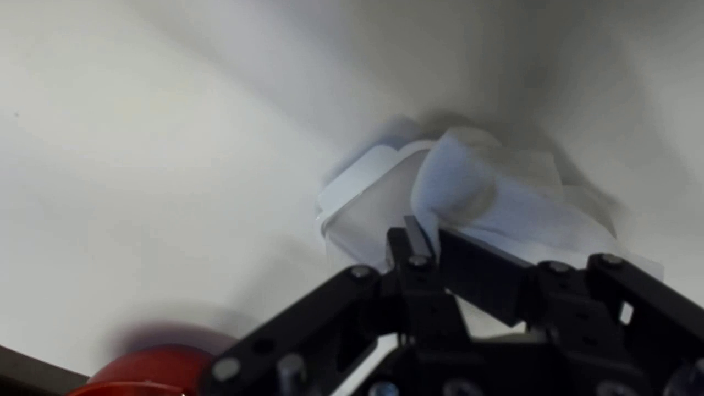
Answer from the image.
Estimate how far from the lens the spot at pixel (234, 322) is. Answer: 341 mm
Report the depth value at the spot at pixel (359, 68). Answer: 211 mm
checking depth order, the spot at pixel (114, 306) or the spot at pixel (45, 157) nearer the camera? Answer: the spot at pixel (45, 157)
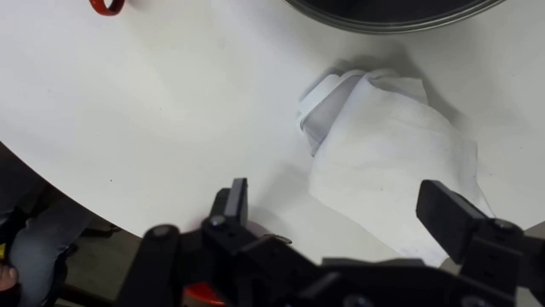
Estimate how far from the lens the spot at pixel (95, 271) is. Answer: 1946 mm
Report the depth value at the spot at pixel (406, 45). Answer: 327 mm
checking depth order, the spot at pixel (144, 293) or the spot at pixel (319, 183) nearer the camera? Answer: the spot at pixel (144, 293)
